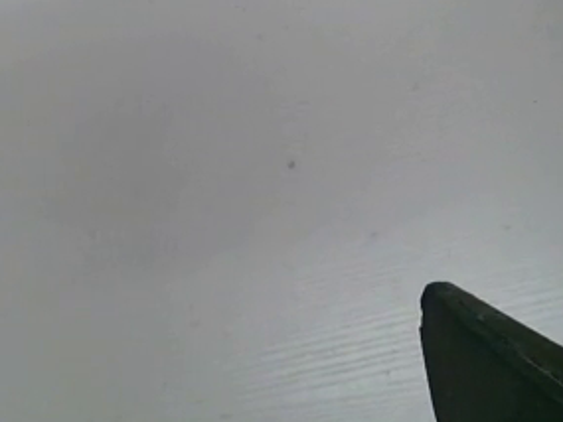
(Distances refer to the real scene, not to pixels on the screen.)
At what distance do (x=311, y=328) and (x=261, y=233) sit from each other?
0.191ft

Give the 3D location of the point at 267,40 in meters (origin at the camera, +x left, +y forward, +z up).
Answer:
(0.009, 0.463, 0.101)

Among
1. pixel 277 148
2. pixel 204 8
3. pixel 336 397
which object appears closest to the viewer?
pixel 336 397

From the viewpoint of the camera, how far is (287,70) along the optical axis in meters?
0.456

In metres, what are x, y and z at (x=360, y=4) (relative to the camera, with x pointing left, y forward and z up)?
(-0.046, 0.465, 0.122)

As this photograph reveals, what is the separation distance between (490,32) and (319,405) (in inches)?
9.06

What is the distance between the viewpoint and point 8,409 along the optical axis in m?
0.412

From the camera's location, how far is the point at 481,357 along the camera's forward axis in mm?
117

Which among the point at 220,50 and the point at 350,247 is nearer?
the point at 350,247

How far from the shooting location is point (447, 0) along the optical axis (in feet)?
1.512

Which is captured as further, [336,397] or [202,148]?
[202,148]

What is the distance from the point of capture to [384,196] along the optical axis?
429mm

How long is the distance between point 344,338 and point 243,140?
124 millimetres

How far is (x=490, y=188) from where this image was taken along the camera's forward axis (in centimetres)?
42.5

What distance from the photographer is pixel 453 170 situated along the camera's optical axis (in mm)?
430

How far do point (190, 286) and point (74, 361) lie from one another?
0.075 meters

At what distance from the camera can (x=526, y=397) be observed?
0.328 ft

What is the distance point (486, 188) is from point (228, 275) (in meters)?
0.146

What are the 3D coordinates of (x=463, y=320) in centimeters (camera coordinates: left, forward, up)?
(-2.8, 12.6, -1.7)

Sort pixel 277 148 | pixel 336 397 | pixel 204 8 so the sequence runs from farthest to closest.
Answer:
pixel 204 8
pixel 277 148
pixel 336 397

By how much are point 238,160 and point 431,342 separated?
0.306m

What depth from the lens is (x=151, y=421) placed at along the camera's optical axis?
0.403 metres

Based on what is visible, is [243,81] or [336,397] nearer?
[336,397]
